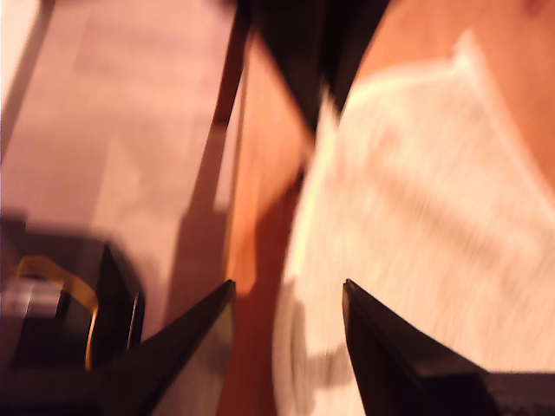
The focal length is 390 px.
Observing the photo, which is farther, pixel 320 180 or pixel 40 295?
pixel 40 295

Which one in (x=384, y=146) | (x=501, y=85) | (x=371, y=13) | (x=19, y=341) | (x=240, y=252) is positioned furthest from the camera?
(x=19, y=341)

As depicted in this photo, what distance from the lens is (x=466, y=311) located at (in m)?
0.27

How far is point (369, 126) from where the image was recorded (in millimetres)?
311

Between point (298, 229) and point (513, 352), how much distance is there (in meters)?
0.17

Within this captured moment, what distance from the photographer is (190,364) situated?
0.284 feet

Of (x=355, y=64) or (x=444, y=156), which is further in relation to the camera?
(x=444, y=156)

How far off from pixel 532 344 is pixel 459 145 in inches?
6.29

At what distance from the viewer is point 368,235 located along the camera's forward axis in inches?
10.64

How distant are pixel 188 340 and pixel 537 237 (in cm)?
31.7

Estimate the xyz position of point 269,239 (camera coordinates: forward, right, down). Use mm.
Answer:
(248, -9, 20)

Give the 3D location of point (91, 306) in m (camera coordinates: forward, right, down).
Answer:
(0.771, -0.372, 0.192)

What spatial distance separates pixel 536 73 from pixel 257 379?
0.40 meters

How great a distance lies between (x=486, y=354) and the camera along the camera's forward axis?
10.24 inches

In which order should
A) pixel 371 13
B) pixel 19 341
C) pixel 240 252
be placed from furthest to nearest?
pixel 19 341, pixel 240 252, pixel 371 13

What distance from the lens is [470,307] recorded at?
27.1 cm

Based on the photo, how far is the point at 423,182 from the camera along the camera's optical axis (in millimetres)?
304

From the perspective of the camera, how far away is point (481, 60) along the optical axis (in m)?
0.39

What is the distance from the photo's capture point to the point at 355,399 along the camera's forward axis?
224mm

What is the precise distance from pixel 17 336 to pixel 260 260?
2.277ft

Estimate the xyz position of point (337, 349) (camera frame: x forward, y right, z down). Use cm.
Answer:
(23.3, 3.2, 8.4)

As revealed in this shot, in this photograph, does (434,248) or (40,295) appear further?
(40,295)

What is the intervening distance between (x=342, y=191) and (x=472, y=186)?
11.6 cm
